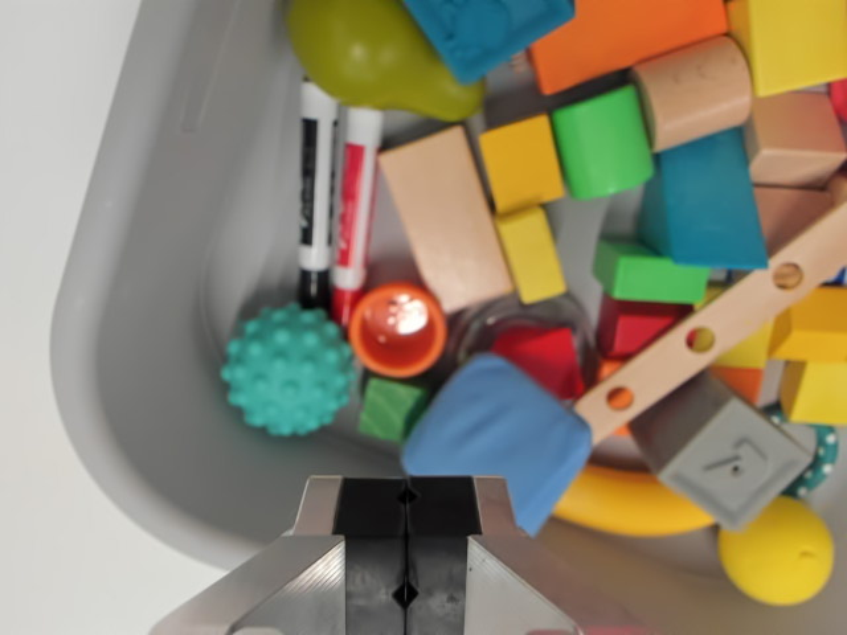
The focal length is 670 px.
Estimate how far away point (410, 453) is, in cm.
33.2
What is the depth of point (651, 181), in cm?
34.7
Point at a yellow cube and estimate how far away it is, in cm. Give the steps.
Position in the image: (524, 232)
Edges: (518, 212), (544, 298)
Span in pixels = sqrt((544 - 518)^2 + (298 - 212)^2) = 90 px
Actual span: about 4.5 cm
Distance = focal length * actual span / span in pixels = 670 * 4.5 / 90 = 33.5 cm
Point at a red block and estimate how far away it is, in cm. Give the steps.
Position in the image: (543, 353)
Edges: (513, 328), (582, 376)
Span in pixels = sqrt((582 - 513)^2 + (376 - 328)^2) = 84 px
Actual span: about 4.4 cm
Distance = focal length * actual span / span in pixels = 670 * 4.4 / 84 = 35.1 cm
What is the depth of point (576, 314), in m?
0.38
